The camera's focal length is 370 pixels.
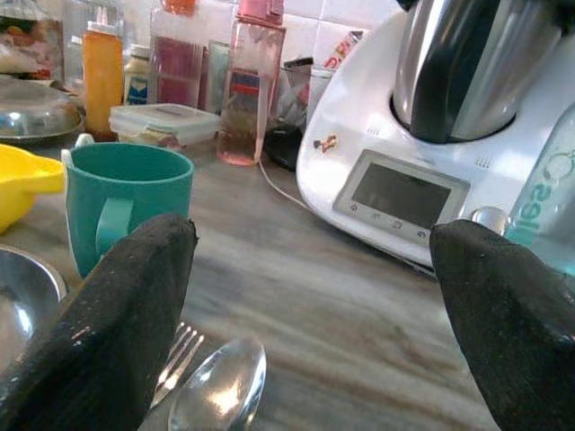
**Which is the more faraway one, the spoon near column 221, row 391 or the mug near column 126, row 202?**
the mug

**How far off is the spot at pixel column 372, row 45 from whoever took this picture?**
49.5 cm

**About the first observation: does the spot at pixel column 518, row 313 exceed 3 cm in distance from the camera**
yes

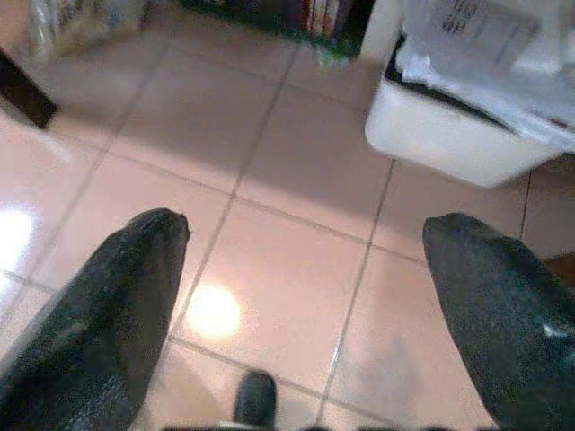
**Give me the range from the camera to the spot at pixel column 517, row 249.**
7.2 cm

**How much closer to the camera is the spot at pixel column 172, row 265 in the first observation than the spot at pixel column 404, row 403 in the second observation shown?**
56.0 cm

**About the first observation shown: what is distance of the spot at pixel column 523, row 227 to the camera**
24.7 cm

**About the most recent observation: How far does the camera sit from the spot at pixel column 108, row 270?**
6.7 cm

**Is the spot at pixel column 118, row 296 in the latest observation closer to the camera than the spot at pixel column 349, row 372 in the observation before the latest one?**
yes

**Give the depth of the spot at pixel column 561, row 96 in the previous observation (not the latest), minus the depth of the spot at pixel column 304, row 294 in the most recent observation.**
-29.0 cm

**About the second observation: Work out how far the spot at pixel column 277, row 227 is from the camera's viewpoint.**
73.1 cm

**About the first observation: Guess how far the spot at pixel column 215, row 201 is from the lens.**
44.7 cm

